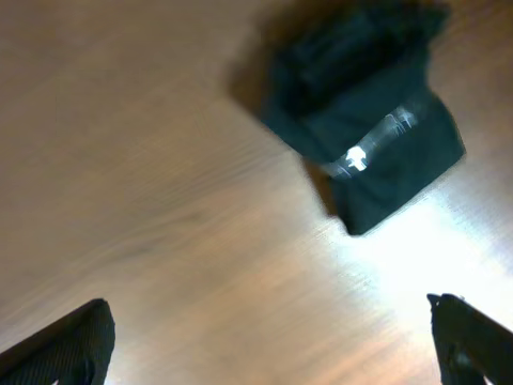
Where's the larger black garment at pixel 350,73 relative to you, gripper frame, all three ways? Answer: 60mm right; 47mm up; 170mm forward
